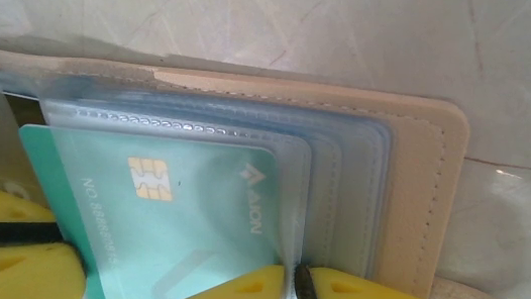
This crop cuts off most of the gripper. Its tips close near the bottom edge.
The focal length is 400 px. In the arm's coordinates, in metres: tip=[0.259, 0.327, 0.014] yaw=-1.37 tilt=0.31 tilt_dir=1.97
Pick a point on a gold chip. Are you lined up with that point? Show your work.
Gold chip: at (151, 179)
Spot straight below the gripper: (299, 285)
Offset right in the image ~ -0.029 m
Offset up in the image ~ 0.029 m
Image right, in the arm's axes = (cos(yaw), sin(yaw)) = (cos(-1.37), sin(-1.37)) = (0.199, -0.980)
Image up, in the arm's axes = (-sin(yaw), cos(yaw)) = (0.980, 0.199)
Move = offset right * image right + offset up * image up = -0.029 * (0.199, -0.980) + 0.029 * (0.980, 0.199) = (0.023, 0.034) m
Goal = tip + move = (0.259, 0.327) + (0.023, 0.034) = (0.282, 0.361) m
Length of the move = sqrt(0.023**2 + 0.034**2) = 0.041 m
Lined up (within 0.02 m)? 0.041 >= 0.02, so no
